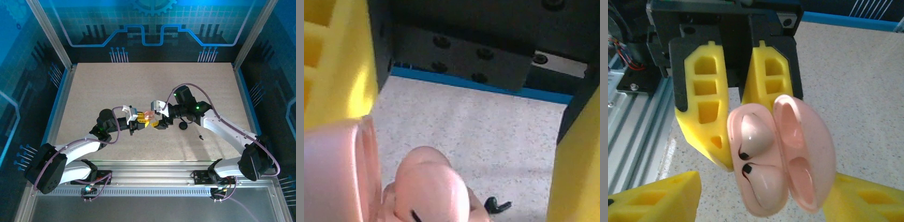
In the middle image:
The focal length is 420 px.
greater camera distance (the spot at (x=362, y=172), the spot at (x=497, y=79)) ... the spot at (x=497, y=79)
the spot at (x=497, y=79) to the spot at (x=379, y=5) dist ... 55 millimeters
distance camera to the spot at (x=341, y=37) ... 101 millimeters
real distance the spot at (x=362, y=172) to the spot at (x=485, y=107) ... 580 millimeters
the spot at (x=449, y=196) depth value ... 67 millimeters
the spot at (x=379, y=5) or the spot at (x=485, y=107) farther away ... the spot at (x=485, y=107)
